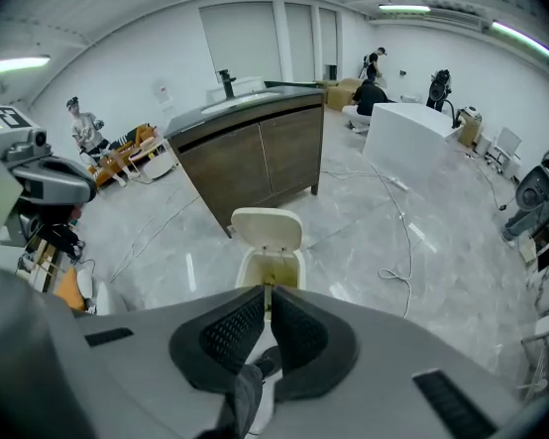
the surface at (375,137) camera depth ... 1.19m
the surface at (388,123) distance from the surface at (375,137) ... 0.21m
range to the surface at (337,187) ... 1.19m
